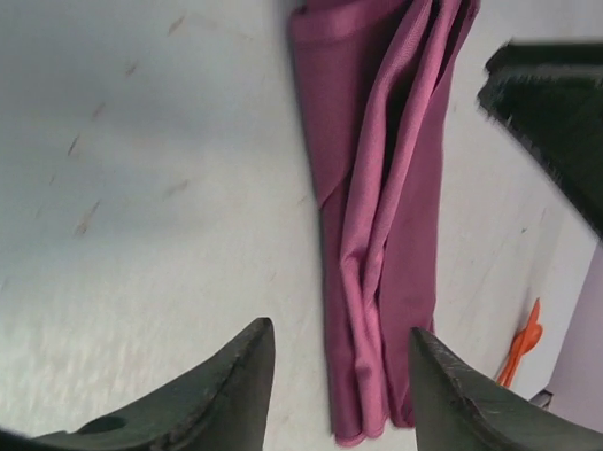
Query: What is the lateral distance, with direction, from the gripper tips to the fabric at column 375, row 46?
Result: Right 13 mm.
